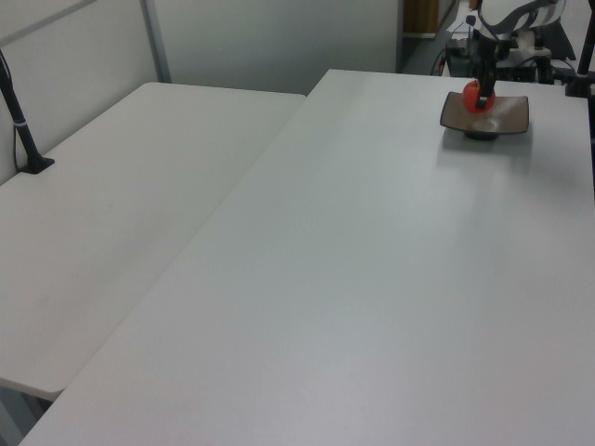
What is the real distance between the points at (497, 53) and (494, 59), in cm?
1.5
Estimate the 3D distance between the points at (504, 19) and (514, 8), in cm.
2.9
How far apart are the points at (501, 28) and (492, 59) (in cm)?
17.8
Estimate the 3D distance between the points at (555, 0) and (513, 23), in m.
0.102
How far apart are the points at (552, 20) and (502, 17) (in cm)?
13.9
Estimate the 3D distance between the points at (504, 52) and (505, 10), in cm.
20.5
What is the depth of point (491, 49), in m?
1.323
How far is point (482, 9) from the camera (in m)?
1.178
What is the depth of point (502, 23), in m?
1.152
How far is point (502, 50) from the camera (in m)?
1.321
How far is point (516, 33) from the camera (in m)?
1.288
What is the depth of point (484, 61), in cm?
139.4
